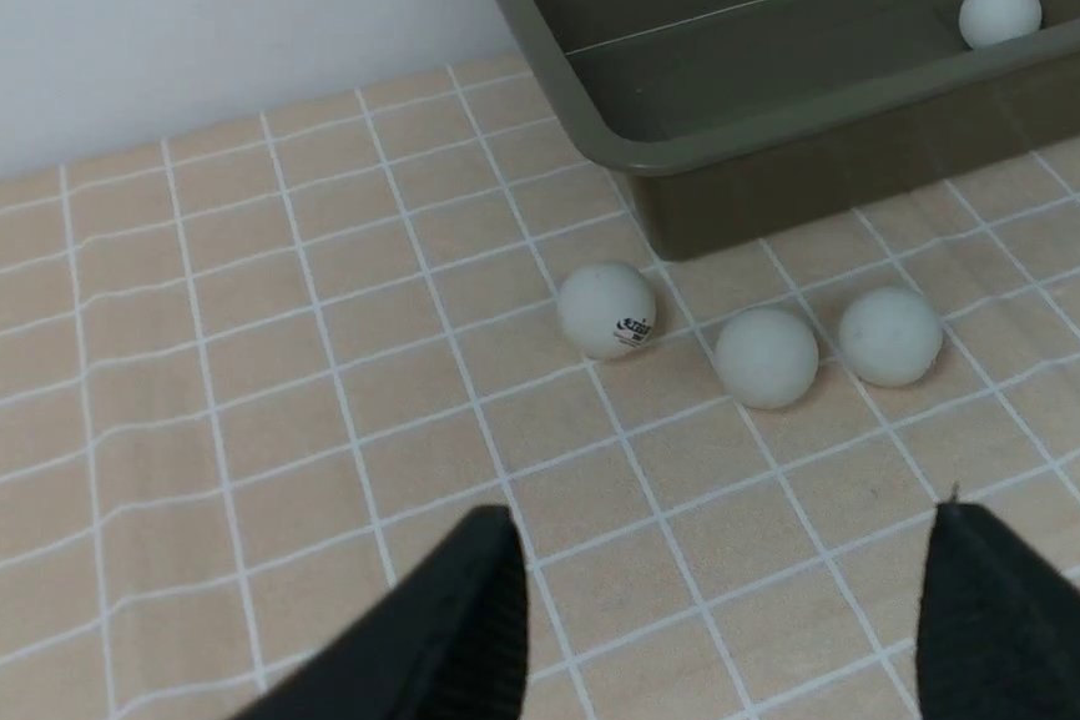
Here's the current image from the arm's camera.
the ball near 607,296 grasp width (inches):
1.5
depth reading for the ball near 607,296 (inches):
17.5
